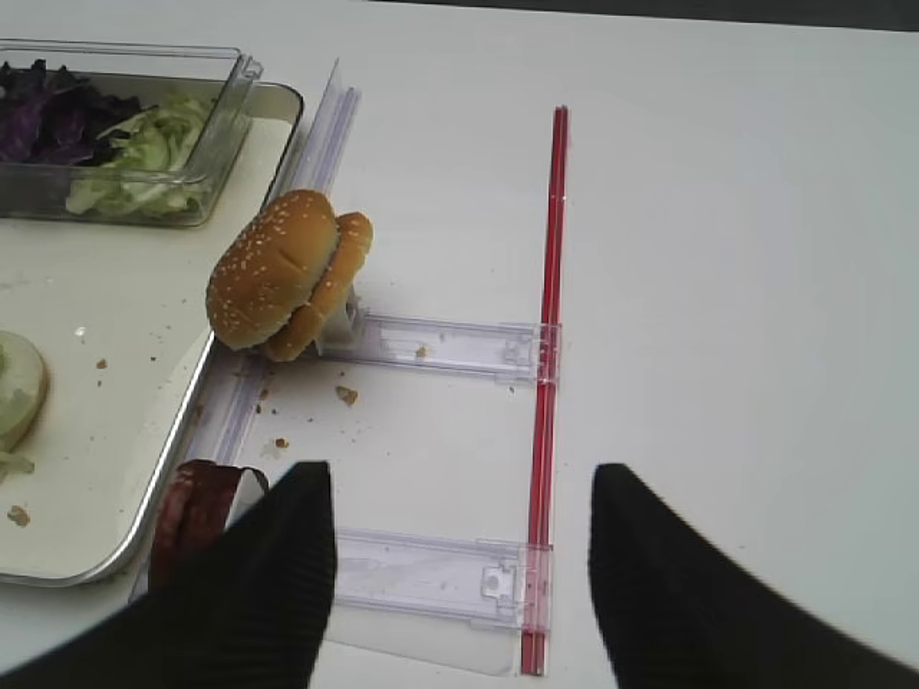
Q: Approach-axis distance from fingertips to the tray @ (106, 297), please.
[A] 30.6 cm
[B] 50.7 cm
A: A
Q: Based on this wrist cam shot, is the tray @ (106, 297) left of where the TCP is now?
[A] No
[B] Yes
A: B
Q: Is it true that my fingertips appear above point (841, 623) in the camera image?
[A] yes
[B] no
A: A
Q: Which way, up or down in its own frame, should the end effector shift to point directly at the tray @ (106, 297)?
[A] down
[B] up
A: A
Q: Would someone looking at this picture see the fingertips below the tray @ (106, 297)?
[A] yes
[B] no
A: A
